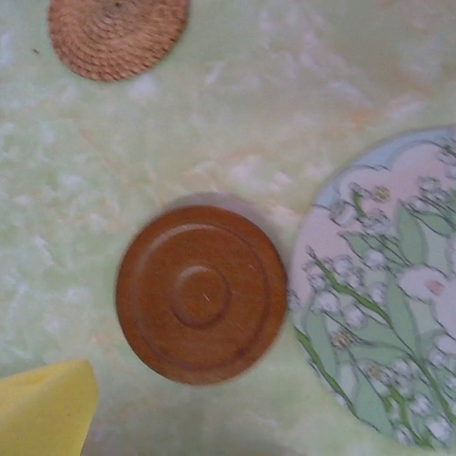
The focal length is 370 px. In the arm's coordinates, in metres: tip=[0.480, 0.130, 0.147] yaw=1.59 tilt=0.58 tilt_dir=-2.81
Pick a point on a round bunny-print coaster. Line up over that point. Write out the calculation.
Round bunny-print coaster: at (434, 252)
Spot straight below the gripper: (321, 313)
Error right in the picture ~ 0.066 m
Error up in the picture ~ 0.034 m
Picture right, in the arm's axes = (cos(yaw), sin(yaw)) = (cos(1.59), sin(1.59)) = (-0.019, 1.000)
Picture up, in the arm's axes = (-sin(yaw), cos(yaw)) = (-1.000, -0.019)
Move = error right * picture right + error up * picture up = 0.066 * (-0.019, 1.000) + 0.034 * (-1.000, -0.019) = (-0.035, 0.065) m
Goal = tip + move = (0.480, 0.130) + (-0.035, 0.065) = (0.445, 0.195) m
Distance to move = sqrt((-0.035)**2 + 0.065**2) = 0.074 m
Lined up to begin with (within 0.02 m)? 0.074 >= 0.02, so no
